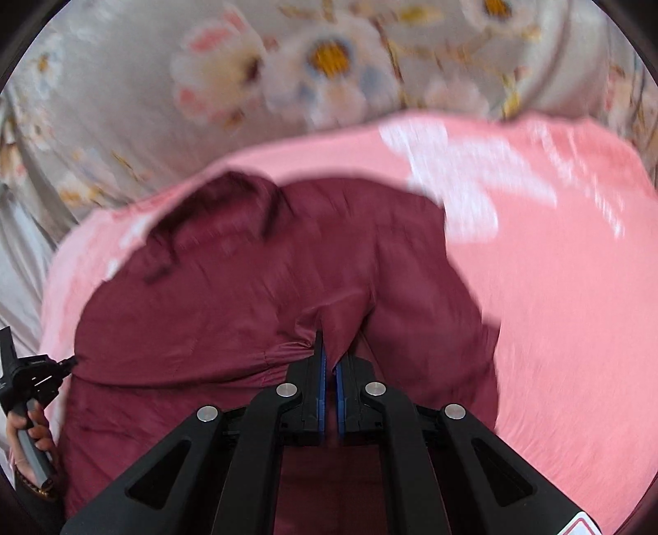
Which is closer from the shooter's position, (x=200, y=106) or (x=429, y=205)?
(x=429, y=205)

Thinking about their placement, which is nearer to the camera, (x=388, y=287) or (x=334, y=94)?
(x=388, y=287)

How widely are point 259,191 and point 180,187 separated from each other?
331 mm

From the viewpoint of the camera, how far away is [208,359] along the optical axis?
162 millimetres

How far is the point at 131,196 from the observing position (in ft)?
1.529

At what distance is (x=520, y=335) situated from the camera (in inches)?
5.75

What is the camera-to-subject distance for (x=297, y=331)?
15.0 centimetres

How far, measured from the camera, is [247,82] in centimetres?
29.5

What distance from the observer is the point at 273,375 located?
14.7cm

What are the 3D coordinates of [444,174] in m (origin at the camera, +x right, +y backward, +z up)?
(0.139, -0.273, 0.125)

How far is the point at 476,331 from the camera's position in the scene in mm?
131

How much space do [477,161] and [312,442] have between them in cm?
35.7

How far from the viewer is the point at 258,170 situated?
0.364 m

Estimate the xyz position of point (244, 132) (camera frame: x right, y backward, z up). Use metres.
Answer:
(-0.154, -0.384, 0.256)

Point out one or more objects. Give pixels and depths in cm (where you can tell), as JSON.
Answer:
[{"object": "pink blanket", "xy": [555, 308]}, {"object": "floral sheet", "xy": [123, 123]}, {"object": "maroon garment", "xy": [255, 288], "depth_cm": 19.4}]

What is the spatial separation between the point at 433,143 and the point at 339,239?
250mm

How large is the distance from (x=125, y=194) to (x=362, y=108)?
1.903 feet
